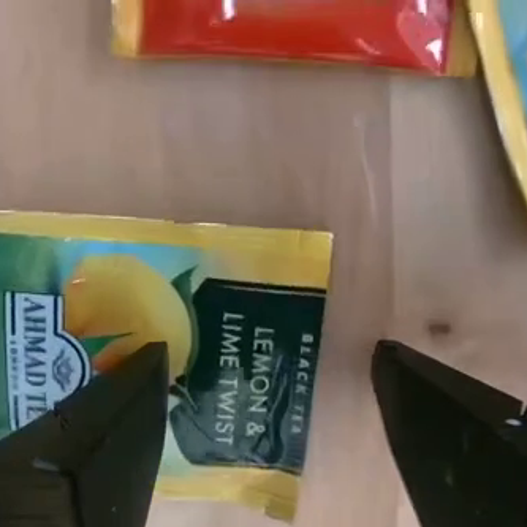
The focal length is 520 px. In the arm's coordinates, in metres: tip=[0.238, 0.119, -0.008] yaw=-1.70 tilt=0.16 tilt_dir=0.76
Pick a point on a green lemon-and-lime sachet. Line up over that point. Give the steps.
Green lemon-and-lime sachet: pixel (204, 317)
Where the gripper would land: (285, 370)
Offset right in the picture ≈ -0.017 m
Offset up in the picture ≈ 0.013 m
Picture right, in the arm's axes = (cos(yaw), sin(yaw)) = (cos(-1.70), sin(-1.70)) = (-0.129, -0.992)
Picture up, in the arm's axes = (-sin(yaw), cos(yaw)) = (0.992, -0.129)
Move = offset right · picture right + offset up · picture up = -0.017 · (-0.129, -0.992) + 0.013 · (0.992, -0.129) = (0.015, 0.015) m
New position = tip + move = (0.238, 0.119) + (0.015, 0.015) = (0.253, 0.134) m
Distance to move = √(0.015² + 0.015²) = 0.021 m
Already lined up (within 0.02 m)? 0.021 ≥ 0.02, so no
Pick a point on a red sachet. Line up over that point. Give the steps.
Red sachet: pixel (284, 29)
Where the gripper would land: (285, 370)
Offset right in the picture ≈ -0.003 m
Offset up in the picture ≈ 0.066 m
Picture right, in the arm's axes = (cos(yaw), sin(yaw)) = (cos(-1.70), sin(-1.70)) = (-0.129, -0.992)
Picture up, in the arm's axes = (-sin(yaw), cos(yaw)) = (0.992, -0.129)
Move = offset right · picture right + offset up · picture up = -0.003 · (-0.129, -0.992) + 0.066 · (0.992, -0.129) = (0.066, -0.006) m
New position = tip + move = (0.238, 0.119) + (0.066, -0.006) = (0.304, 0.113) m
Distance to move = √(0.066² + (-0.006)²) = 0.066 m
Already lined up (within 0.02 m)? 0.066 ≥ 0.02, so no
